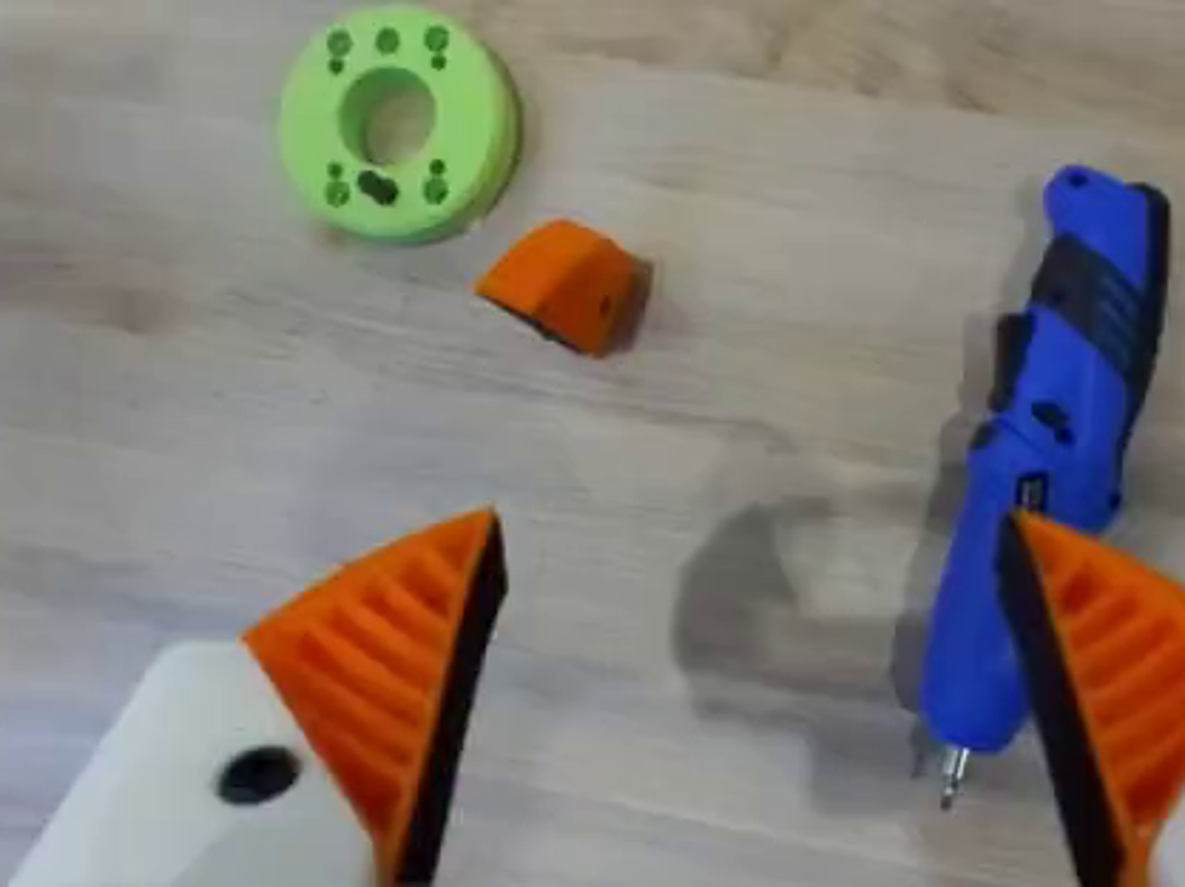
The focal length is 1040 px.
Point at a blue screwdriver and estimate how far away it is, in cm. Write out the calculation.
Position in the image: (1072, 345)
Edge pixels: (969, 477), (1116, 511)
Span in pixels = sqrt((1116 - 969)^2 + (511 - 477)^2) = 151 px
Physical span ≈ 5.1 cm
Distance = focal length * physical span / span in pixels = 1040 * 5.1 / 151 = 35.1 cm
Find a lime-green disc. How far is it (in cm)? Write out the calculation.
Position in the image: (390, 52)
Edge pixels: (279, 123), (518, 123)
Span in pixels = 518 - 279 = 239 px
Physical span ≈ 9.1 cm
Distance = focal length * physical span / span in pixels = 1040 * 9.1 / 239 = 39.6 cm
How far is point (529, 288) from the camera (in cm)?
31.8
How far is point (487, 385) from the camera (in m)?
0.405
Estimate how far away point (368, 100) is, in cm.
40.2
